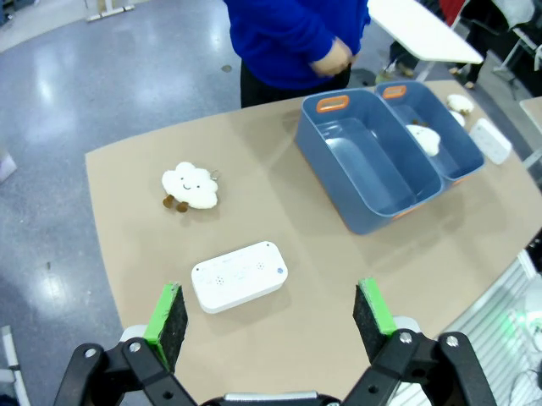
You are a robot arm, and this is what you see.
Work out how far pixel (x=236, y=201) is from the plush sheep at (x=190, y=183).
9.0 cm

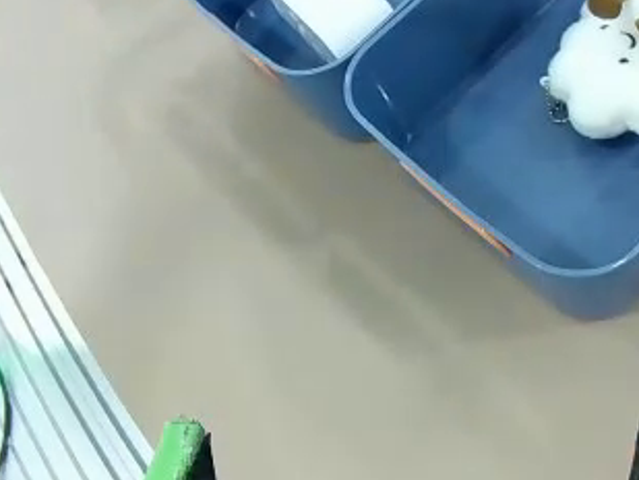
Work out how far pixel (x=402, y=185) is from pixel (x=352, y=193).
3.4 cm

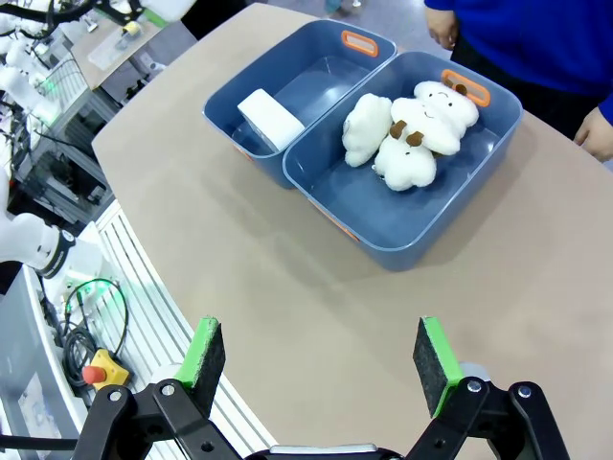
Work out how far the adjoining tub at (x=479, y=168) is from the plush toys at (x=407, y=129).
10.9 cm

